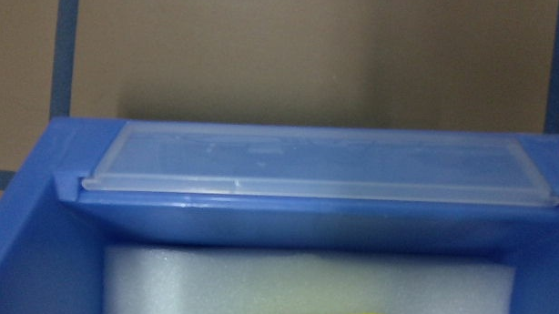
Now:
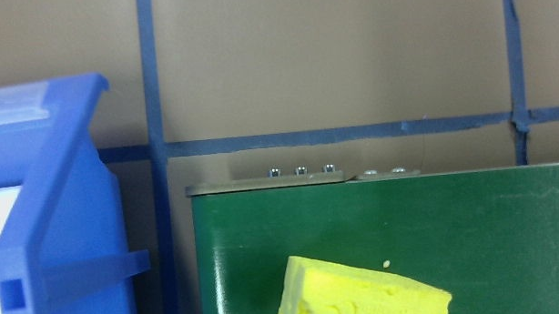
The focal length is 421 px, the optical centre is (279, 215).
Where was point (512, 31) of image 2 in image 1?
out of view
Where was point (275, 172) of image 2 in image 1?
out of view
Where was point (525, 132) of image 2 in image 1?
out of view
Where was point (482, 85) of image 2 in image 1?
out of view
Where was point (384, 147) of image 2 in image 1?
out of view
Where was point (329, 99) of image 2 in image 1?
out of view
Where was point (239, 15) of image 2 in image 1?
out of view
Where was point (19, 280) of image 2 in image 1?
out of view
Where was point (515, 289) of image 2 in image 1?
out of view
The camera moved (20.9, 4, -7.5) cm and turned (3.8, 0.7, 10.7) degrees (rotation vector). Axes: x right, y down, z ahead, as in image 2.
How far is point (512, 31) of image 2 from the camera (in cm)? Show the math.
Same point in image 1: out of view, so can't triangulate
Estimated depth ≈ 28.2 cm
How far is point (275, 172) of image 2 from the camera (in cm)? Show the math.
Same point in image 1: out of view, so can't triangulate
Estimated depth ≈ 27.8 cm
